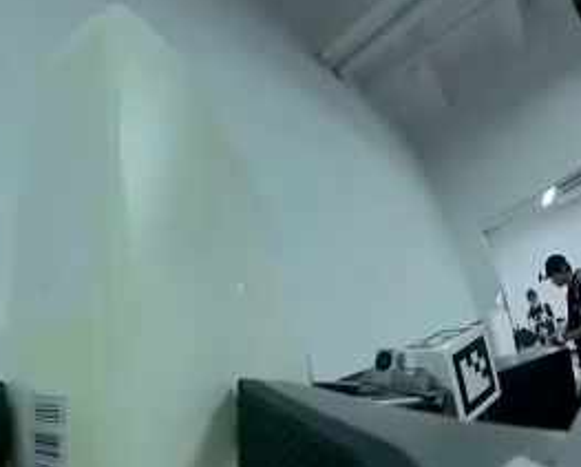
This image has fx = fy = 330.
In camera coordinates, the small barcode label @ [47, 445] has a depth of 5 cm.
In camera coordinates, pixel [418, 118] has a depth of 320 cm.
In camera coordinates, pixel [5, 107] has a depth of 26 cm.
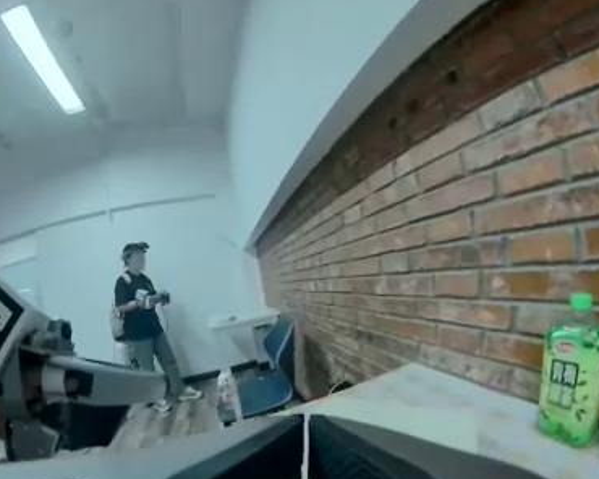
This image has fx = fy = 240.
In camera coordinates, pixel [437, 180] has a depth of 49 cm.
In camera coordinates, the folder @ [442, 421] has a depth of 24 cm.
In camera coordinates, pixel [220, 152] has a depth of 309 cm.
